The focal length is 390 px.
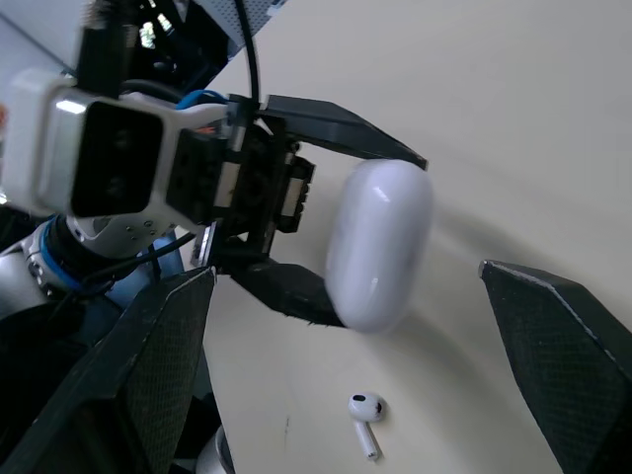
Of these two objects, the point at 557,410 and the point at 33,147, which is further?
the point at 33,147

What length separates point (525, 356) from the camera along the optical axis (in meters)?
0.082

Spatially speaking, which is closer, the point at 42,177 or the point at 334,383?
the point at 42,177

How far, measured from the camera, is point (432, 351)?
0.197 meters

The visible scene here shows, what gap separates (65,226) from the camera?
0.286m

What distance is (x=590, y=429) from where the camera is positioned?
0.063 m

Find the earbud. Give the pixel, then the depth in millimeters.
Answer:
[366, 412], 196 millimeters

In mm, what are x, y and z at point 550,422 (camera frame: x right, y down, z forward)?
(45, 35, 73)

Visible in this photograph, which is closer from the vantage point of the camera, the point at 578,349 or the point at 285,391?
the point at 578,349

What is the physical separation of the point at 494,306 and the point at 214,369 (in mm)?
239

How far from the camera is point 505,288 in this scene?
3.59 inches

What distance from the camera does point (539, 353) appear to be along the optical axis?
3.03 inches

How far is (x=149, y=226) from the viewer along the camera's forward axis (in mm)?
290

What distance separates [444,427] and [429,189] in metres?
0.125

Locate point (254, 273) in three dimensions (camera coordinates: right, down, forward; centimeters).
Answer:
(-2.6, 1.4, 15.7)

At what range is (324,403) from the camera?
0.722ft

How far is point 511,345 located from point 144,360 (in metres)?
0.077
